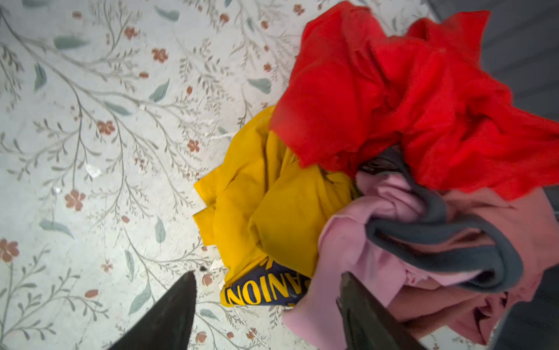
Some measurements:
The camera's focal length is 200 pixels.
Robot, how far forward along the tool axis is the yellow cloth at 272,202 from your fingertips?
0.082 m.
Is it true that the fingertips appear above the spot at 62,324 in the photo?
Yes.
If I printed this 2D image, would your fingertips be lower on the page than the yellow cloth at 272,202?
Yes.
